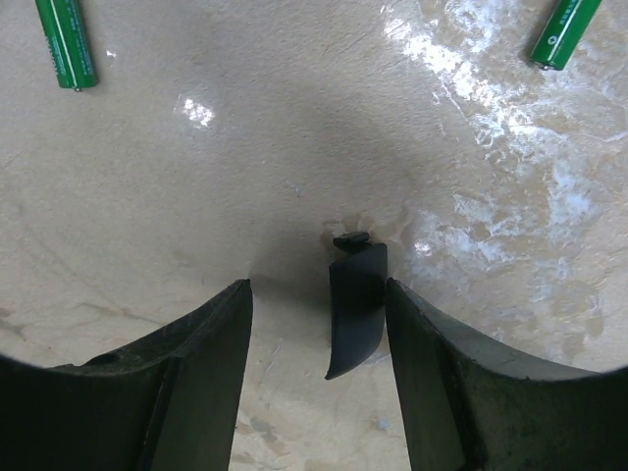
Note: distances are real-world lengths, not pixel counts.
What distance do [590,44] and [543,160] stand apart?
0.117 feet

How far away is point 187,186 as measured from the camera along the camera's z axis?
13.8 cm

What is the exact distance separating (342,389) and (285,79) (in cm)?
13.6

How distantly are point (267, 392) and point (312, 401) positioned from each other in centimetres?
2.2

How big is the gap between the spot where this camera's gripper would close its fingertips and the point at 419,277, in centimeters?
4.0

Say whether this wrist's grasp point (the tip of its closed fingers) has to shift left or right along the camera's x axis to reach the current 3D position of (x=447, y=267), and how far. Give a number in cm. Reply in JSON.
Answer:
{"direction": "right", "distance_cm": 5.0}

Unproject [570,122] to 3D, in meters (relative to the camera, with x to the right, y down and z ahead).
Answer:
(0.081, -0.039, 0.124)

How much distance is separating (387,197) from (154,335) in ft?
0.285

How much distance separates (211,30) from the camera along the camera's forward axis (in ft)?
0.379

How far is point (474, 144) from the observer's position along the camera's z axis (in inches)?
5.06

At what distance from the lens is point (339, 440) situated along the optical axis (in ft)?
0.648

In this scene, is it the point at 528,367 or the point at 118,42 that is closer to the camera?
the point at 528,367

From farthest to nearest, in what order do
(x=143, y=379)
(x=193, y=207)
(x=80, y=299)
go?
1. (x=80, y=299)
2. (x=193, y=207)
3. (x=143, y=379)

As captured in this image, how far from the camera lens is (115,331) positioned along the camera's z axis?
16.9 centimetres

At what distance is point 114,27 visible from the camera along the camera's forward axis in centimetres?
11.6

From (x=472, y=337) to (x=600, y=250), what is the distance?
92mm

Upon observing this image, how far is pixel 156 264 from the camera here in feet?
0.502

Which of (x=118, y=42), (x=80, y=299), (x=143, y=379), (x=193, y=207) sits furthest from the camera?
(x=80, y=299)

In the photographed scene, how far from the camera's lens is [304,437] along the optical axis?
197 millimetres

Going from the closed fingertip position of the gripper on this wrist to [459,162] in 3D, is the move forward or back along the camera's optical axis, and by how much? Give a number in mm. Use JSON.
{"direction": "back", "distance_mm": 18}

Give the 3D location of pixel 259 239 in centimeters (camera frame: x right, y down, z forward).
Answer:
(-2.4, -0.1, 14.7)

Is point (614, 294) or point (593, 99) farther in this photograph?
point (614, 294)

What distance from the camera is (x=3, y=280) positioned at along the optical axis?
15.9cm

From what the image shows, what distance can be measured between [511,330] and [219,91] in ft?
0.484

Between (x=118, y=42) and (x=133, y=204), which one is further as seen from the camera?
(x=133, y=204)

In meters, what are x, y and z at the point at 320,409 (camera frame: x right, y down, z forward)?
(-0.001, 0.082, 0.188)

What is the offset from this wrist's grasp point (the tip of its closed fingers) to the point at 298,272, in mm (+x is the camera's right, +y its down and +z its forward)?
(-8, -6, 3)
